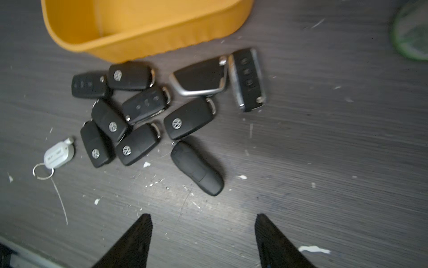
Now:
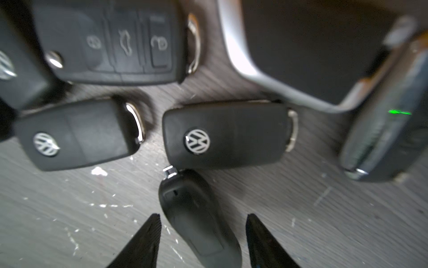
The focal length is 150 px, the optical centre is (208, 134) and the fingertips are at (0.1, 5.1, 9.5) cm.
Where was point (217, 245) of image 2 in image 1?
[202, 171]
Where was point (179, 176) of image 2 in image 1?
[176, 144]
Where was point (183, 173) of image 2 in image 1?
[177, 142]
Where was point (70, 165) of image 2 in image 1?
[135, 157]
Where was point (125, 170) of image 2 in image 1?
[157, 158]
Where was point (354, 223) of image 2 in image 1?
[279, 138]
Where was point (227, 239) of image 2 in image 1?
[206, 165]
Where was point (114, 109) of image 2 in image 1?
[147, 126]
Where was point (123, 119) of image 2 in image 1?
[151, 129]
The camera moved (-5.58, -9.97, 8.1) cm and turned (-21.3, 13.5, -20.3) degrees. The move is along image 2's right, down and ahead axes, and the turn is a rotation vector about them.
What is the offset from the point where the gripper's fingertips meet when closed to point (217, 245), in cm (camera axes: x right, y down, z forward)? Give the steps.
In image 1: (202, 171)
Lens distortion: small
Corrected for the turn = (202, 171) rotated by (21.3, -13.5, 20.3) degrees = (163, 105)
Parallax in y = 105 - 245 = -140 px
Pixels from centre = 105 - 134 = -29 px
Depth = (focal length * move down - pixels from centre * move ahead) / parallax = (150 * (-9.97) - (-29) * 8.1) / (-140) = (-1495.5 - (-234.9)) / (-140) = -1260.6 / (-140) = 9.0 cm
Right of the camera: about 0.6 cm
Down from the camera: about 6.2 cm
From the fingertips = (right, down, depth) - fingertips = (0.6, 6.2, 9.0) - (0.1, 5.1, 9.5) = (0.5, 1.1, -0.5) cm
Is that point where the fingertips would close? yes
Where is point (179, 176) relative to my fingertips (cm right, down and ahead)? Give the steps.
In image 1: (176, 144)
Lens distortion: small
Corrected for the turn = (176, 144) rotated by (21.3, -13.5, 20.3) degrees = (142, 65)
Parallax in y = 65 - 176 = -111 px
Pixels from centre = 65 - 134 = -69 px
Depth = (focal length * move down - pixels from centre * move ahead) / parallax = (150 * (-9.97) - (-69) * 8.1) / (-111) = (-1495.5 - (-558.9)) / (-111) = -936.6 / (-111) = 8.4 cm
Right of the camera: about -1.6 cm
Down from the camera: about 2.2 cm
From the fingertips = (right, down, depth) - fingertips = (-1.6, 2.2, 8.4) - (0.1, 5.1, 9.5) = (-1.7, -2.9, -1.1) cm
Is that point where the fingertips would close? no
